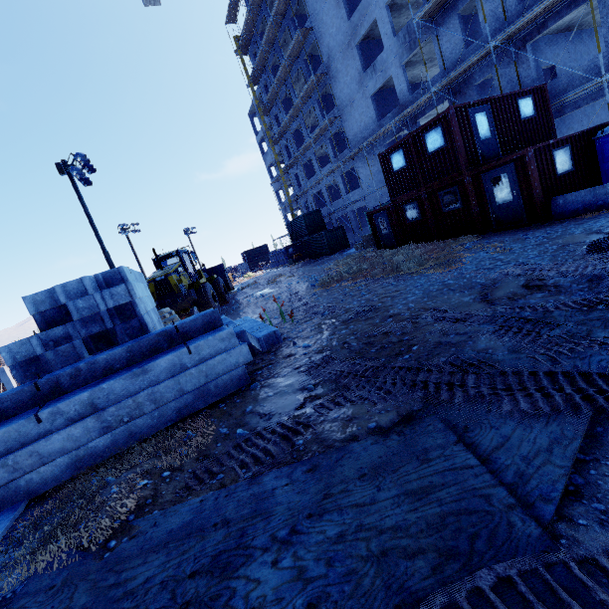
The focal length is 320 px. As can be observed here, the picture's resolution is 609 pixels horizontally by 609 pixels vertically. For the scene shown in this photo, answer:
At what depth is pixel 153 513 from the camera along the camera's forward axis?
3398 mm

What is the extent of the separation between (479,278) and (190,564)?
25.1 feet

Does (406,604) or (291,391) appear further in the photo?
(291,391)

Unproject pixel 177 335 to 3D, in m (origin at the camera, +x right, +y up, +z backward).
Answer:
(-2.49, -0.61, -6.24)

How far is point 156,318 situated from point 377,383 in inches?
282

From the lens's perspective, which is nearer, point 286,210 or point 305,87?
point 305,87

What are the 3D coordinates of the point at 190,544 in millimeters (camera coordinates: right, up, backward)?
(-1006, -2116, -2835)

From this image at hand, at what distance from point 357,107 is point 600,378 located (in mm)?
31064

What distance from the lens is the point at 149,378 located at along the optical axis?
5479 mm

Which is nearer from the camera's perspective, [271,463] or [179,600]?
[179,600]

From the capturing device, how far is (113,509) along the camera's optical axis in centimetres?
355

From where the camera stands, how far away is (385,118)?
84.9ft

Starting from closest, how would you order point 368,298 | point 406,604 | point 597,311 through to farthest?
point 406,604
point 597,311
point 368,298

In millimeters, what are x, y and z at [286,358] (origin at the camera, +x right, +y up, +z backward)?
(-399, -1159, -6834)

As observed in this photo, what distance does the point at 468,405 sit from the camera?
3401mm

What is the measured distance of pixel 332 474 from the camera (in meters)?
3.08

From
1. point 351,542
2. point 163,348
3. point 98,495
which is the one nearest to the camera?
point 351,542

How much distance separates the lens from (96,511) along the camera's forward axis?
138 inches

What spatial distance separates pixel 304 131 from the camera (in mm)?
37617

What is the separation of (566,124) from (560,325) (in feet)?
67.6

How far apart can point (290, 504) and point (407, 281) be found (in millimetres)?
8136

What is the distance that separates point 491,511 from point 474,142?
1448 cm

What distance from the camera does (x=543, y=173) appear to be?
429 inches
